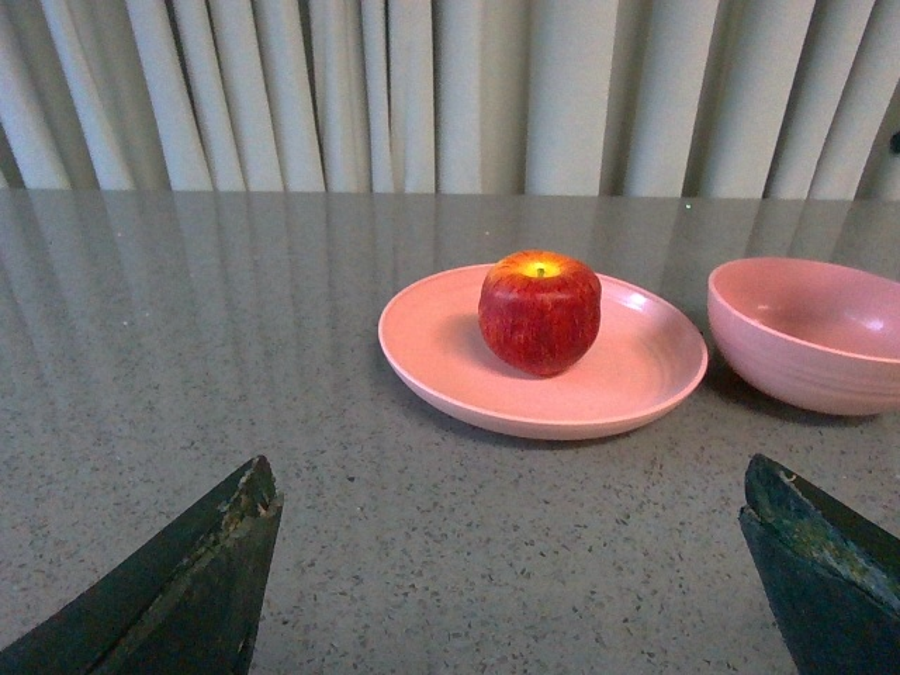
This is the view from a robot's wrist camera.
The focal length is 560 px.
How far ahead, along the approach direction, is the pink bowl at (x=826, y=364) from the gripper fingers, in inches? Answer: approximately 5.8 inches
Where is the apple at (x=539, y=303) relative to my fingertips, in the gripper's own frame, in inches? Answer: 1.6 inches right / 2.4 inches down / 7.7 inches forward
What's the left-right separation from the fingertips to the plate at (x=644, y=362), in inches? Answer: 4.4 inches right
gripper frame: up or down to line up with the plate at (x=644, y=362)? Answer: down
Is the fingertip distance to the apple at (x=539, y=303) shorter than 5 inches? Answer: no
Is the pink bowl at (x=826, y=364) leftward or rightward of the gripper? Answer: right
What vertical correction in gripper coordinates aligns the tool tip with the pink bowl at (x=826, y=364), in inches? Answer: 2.8 inches down
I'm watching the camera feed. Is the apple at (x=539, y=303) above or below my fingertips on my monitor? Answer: above
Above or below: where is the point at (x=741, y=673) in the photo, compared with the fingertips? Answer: below
